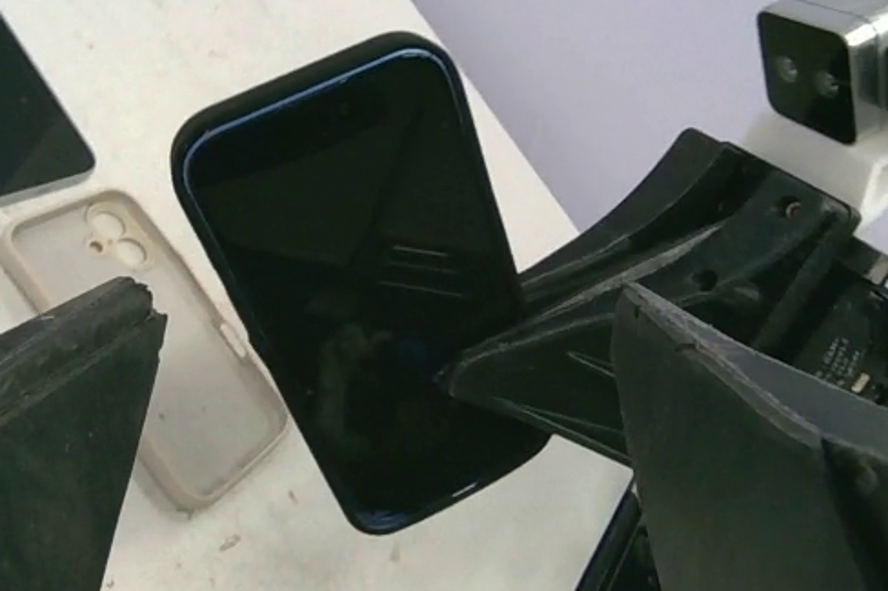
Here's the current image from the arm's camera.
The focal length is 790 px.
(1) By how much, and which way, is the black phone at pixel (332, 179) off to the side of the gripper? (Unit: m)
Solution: left: 0.014 m
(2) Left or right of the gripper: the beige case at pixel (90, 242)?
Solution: left
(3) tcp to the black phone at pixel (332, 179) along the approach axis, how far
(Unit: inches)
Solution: 1.9 in
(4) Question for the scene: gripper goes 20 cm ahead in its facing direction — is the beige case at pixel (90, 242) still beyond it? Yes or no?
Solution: no
